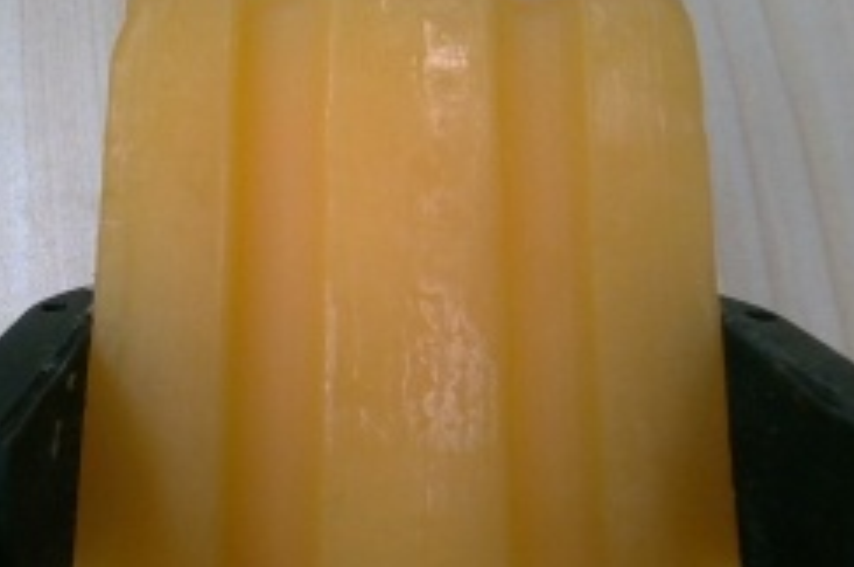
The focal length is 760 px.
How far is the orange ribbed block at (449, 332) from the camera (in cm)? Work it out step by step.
Real span ≈ 6.5 cm
Edges: (96, 332), (715, 332)
Apparent span = 715 - 96 = 619 px
Depth = focal length · real span / apparent span = 760 · 6.5 / 619 = 8.0 cm
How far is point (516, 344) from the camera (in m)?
0.08
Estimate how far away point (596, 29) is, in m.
0.08
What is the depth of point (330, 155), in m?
0.08
